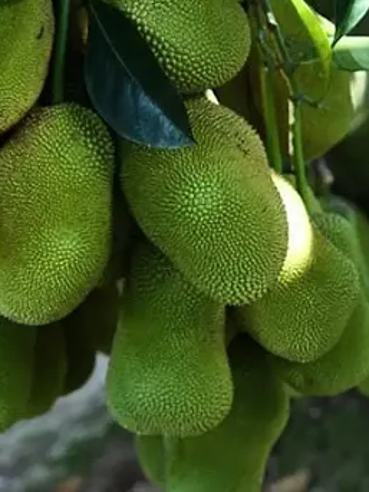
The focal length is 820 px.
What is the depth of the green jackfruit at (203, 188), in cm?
106.6
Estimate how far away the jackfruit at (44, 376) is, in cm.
136.4
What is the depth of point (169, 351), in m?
1.158
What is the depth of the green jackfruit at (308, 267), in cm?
117.9
